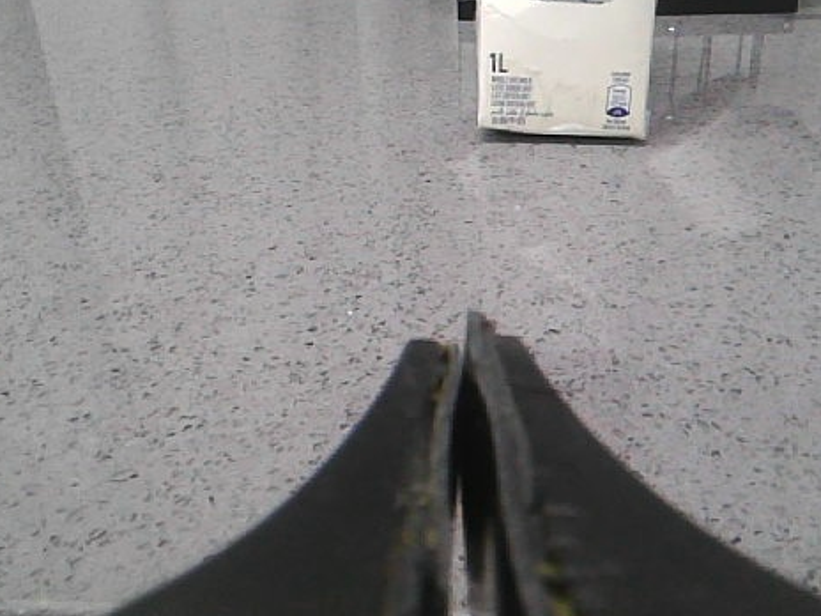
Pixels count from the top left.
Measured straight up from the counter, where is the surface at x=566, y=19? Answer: 2.2 inches
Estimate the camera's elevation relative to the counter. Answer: 5.9 inches
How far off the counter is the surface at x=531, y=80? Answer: 1.2 inches
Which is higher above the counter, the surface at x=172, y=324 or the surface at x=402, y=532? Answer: the surface at x=402, y=532
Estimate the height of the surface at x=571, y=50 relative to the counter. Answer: 1.7 inches
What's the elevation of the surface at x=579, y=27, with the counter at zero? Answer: 2.1 inches
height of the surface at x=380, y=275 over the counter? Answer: 0.0 inches
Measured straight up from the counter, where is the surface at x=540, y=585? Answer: 3.7 inches
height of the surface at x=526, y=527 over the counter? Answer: 3.6 inches
